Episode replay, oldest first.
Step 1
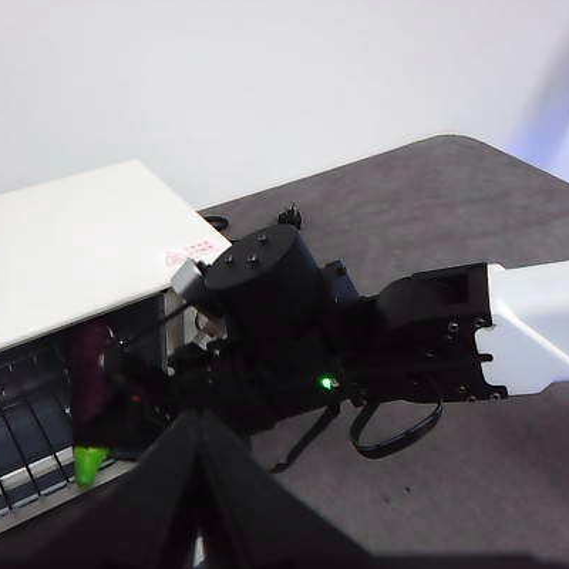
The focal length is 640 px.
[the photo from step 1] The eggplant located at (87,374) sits 17.3 in from the gripper's fingertips.
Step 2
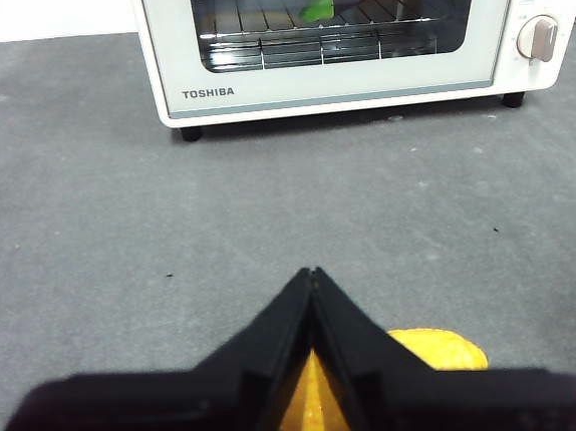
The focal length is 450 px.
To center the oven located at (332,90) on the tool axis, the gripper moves 0.7 in right and 0.5 in up.
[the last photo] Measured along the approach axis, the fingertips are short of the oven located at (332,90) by 11.8 in.
